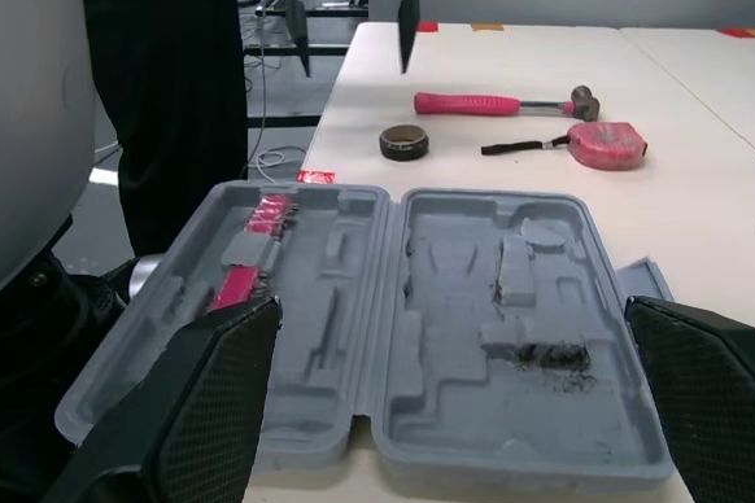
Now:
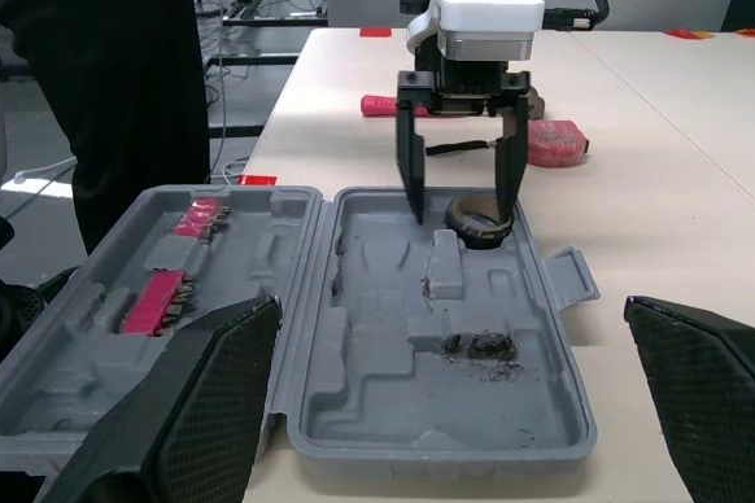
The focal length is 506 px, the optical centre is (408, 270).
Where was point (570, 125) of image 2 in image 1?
[627, 127]
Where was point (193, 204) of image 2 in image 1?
[263, 200]
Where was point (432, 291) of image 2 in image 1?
[504, 297]
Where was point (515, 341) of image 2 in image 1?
[589, 352]
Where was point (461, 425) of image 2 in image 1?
[539, 434]
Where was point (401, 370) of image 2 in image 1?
[476, 376]
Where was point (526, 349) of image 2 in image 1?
[599, 360]
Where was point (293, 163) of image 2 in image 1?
[350, 161]
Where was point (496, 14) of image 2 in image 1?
moved
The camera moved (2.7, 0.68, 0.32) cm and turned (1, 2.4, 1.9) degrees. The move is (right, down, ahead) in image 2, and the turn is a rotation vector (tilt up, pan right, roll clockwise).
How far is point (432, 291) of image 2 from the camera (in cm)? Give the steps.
Same point in image 1: (504, 297)
Lens distortion: small
Without the rotation = (504, 297) rotated by (-1, -2.4, -1.9) degrees = (483, 303)
Disparity in x = 483 − 432 = 51 px
Pixels from centre = 483 − 408 = 75 px
Depth = (focal length × move right − pixels from centre × move ahead) / disparity = (506 × 2.7 − 75 × 0.32) / 51 = (1366.2 − 24) / 51 = 1342.2 / 51 = 26.3 cm
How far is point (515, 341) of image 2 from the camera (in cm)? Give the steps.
Same point in image 1: (589, 352)
Lens distortion: small
Without the rotation = (589, 352) rotated by (-1, -2.4, -1.9) degrees = (569, 354)
Disparity in x = 569 − 515 = 54 px
Pixels from centre = 569 − 408 = 161 px
Depth = (focal length × move right − pixels from centre × move ahead) / disparity = (506 × 2.7 − 161 × 0.32) / 54 = (1366.2 − 51.52) / 54 = 1314.68 / 54 = 24.3 cm
